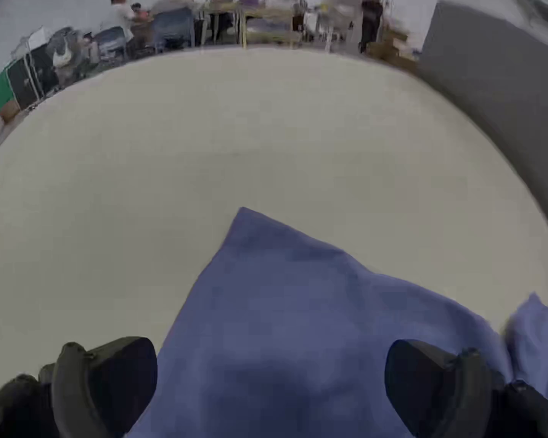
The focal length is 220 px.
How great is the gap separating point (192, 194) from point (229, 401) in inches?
7.10

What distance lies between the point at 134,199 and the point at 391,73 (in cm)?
94.8

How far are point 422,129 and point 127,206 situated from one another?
1.674 feet

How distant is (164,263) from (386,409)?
0.685 ft

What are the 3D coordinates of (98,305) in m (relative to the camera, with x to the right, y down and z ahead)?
(-0.146, 0.068, 0.131)

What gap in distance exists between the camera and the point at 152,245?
0.551 feet

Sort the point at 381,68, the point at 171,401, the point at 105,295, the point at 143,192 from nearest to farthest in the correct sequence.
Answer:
1. the point at 171,401
2. the point at 105,295
3. the point at 143,192
4. the point at 381,68

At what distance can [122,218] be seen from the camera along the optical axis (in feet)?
0.600

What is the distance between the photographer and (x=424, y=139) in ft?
1.072

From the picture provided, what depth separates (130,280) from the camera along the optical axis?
0.484ft

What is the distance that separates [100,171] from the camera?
0.223 metres

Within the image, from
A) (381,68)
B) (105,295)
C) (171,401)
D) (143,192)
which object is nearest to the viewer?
(171,401)

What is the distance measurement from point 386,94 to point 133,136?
0.562 metres

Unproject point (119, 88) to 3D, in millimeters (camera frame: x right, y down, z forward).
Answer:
(-416, -370, 427)

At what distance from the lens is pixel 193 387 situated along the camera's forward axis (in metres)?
0.107

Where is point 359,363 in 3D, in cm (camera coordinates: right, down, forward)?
(6.2, 10.2, 12.4)

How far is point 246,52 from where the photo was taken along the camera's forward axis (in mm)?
611

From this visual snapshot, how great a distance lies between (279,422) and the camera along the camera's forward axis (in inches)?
3.85

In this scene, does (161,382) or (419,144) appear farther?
(419,144)

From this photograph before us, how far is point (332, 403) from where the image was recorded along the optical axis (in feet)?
0.348

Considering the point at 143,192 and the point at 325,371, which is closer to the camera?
the point at 325,371

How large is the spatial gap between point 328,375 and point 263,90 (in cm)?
43.8
